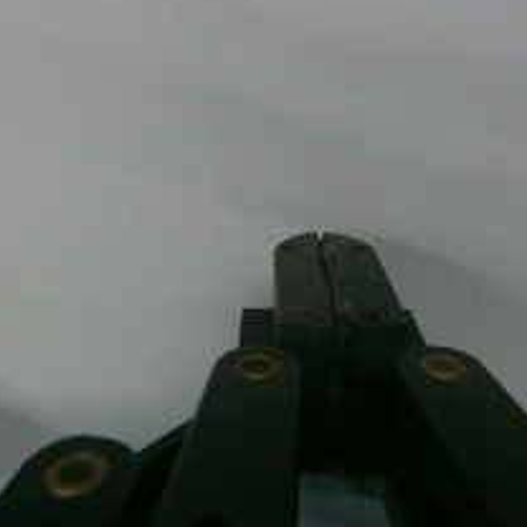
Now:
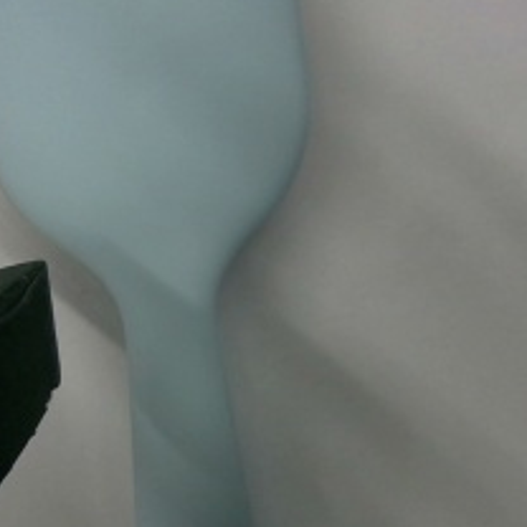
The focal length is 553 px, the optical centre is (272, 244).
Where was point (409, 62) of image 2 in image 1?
[98, 344]
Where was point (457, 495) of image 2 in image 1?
out of view
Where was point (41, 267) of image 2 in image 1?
on the gripper
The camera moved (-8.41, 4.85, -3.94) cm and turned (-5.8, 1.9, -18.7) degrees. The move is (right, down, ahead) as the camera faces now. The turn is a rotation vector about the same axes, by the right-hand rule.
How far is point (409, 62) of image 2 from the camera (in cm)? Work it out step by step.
Match in image 1: (98, 344)
Lens distortion: small
With the camera's turn undone = (98, 344) rotated by (5.8, -1.9, 18.7) degrees = (65, 225)
Shift in x = 65 - 409 = -344 px
Pixels from centre = 65 - 272 = -207 px
Depth = (focal length × move right - pixels from centre × move ahead) / shift = (553 × (-8.41) - (-207) × (-3.94)) / (-344) = (-4650.73 - 815.58) / (-344) = -5466.31 / (-344) = 15.9 cm
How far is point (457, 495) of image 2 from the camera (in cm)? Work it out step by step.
Match in image 1: out of view, so can't triangulate
Depth by eye ≈ 14.5 cm
